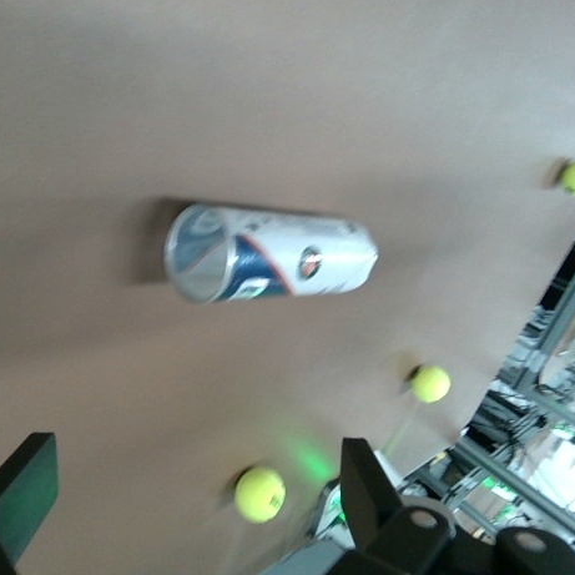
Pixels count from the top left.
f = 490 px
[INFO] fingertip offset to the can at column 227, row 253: Right 0.009 m, up 0.065 m, forward 0.188 m.
